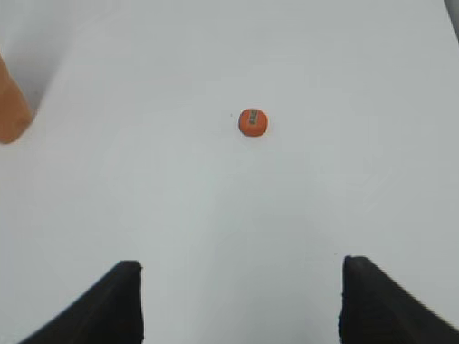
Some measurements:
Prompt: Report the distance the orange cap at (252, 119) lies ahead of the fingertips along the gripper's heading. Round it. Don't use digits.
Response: thirty-three centimetres

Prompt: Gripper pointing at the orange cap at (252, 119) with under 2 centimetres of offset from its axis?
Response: no

